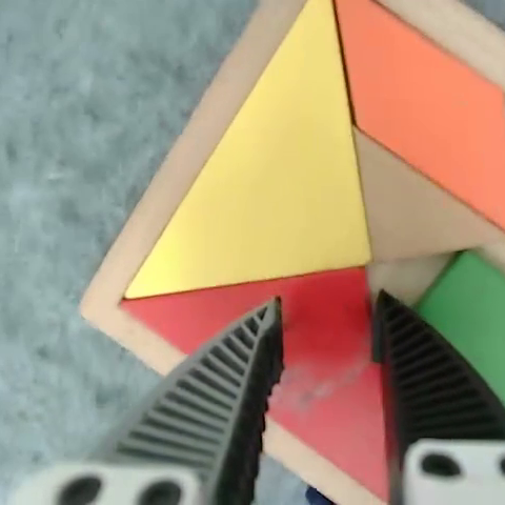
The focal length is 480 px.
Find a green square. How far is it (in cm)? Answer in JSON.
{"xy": [491, 326], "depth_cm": 11.4}
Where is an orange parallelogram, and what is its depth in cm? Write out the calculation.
Pixel: (428, 117)
Endpoints: (401, 156), (464, 64)
Size in pixels = sqrt((464 - 401)^2 + (156 - 64)^2) = 112 px
Actual size ≈ 2.3 cm
Depth = focal length * actual size / size in pixels = 480 * 2.3 / 112 = 9.9 cm
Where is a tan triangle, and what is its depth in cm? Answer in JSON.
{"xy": [407, 209], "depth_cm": 11.0}
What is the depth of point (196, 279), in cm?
11.9
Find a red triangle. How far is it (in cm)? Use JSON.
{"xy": [322, 389], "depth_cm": 12.2}
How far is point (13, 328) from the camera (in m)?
0.130
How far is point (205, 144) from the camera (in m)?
0.111
